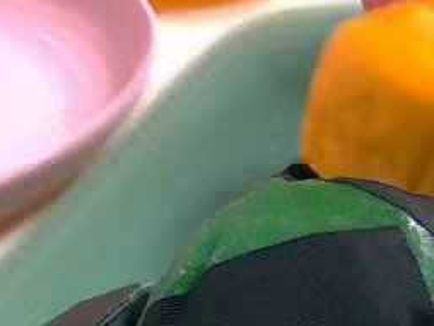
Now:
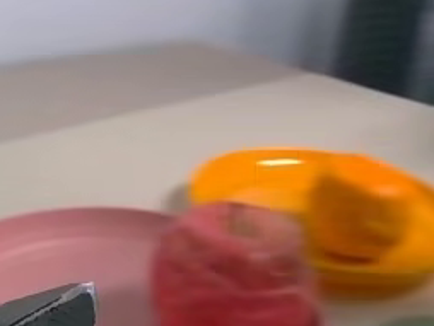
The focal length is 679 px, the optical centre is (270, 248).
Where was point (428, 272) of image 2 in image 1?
out of view
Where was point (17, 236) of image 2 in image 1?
out of view
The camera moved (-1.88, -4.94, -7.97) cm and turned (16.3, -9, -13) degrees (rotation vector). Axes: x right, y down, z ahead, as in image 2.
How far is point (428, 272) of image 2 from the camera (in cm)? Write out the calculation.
In image 1: out of view, so can't triangulate
Depth by eye ≈ 40.2 cm
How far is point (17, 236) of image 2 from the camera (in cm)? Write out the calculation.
In image 1: out of view, so can't triangulate
Depth by eye ≈ 35.5 cm
